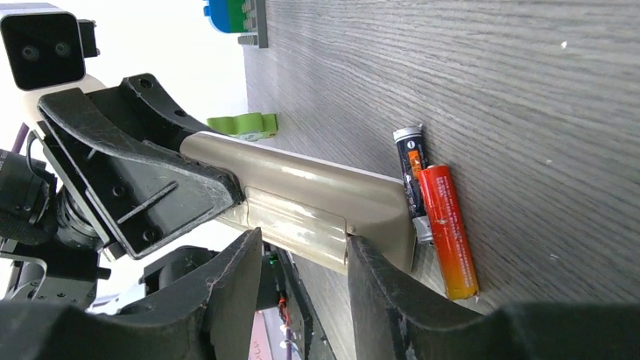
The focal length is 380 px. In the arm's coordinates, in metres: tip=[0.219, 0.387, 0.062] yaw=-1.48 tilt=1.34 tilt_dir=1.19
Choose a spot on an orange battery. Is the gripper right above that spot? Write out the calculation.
Orange battery: pixel (435, 179)
Spot straight below the gripper: (326, 238)
Gap right in the picture ≈ 0.026 m
Gap up in the picture ≈ 0.032 m
Picture right, in the arm's axes = (cos(yaw), sin(yaw)) = (cos(-1.48), sin(-1.48)) = (0.091, -0.996)
Picture up, in the arm's axes = (-sin(yaw), cos(yaw)) = (0.996, 0.091)
Move = gap right × picture right + gap up × picture up = 0.026 × (0.091, -0.996) + 0.032 × (0.996, 0.091) = (0.034, -0.023) m
New position = tip + move = (0.219, 0.387) + (0.034, -0.023) = (0.253, 0.364) m
Distance to move = √(0.034² + (-0.023)²) = 0.041 m
Lined up (within 0.02 m)? 0.041 ≥ 0.02, so no
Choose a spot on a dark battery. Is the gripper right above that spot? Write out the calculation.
Dark battery: pixel (407, 136)
Spot straight below the gripper: (326, 238)
Gap right in the picture ≈ 0.006 m
Gap up in the picture ≈ 0.042 m
Picture right, in the arm's axes = (cos(yaw), sin(yaw)) = (cos(-1.48), sin(-1.48)) = (0.091, -0.996)
Picture up, in the arm's axes = (-sin(yaw), cos(yaw)) = (0.996, 0.091)
Move = gap right × picture right + gap up × picture up = 0.006 × (0.091, -0.996) + 0.042 × (0.996, 0.091) = (0.042, -0.002) m
New position = tip + move = (0.219, 0.387) + (0.042, -0.002) = (0.261, 0.385) m
Distance to move = √(0.042² + (-0.002)²) = 0.042 m
Lined up (within 0.02 m)? 0.042 ≥ 0.02, so no
